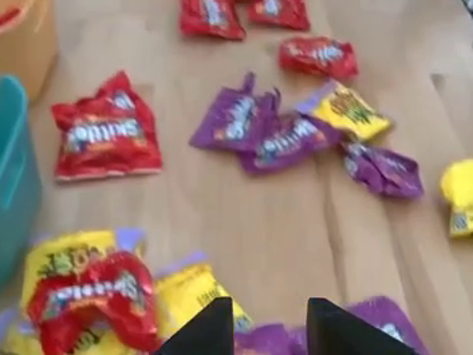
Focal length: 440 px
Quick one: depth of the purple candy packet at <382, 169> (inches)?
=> approx. 13.6in
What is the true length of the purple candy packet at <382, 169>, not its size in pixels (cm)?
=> approx. 6.4cm
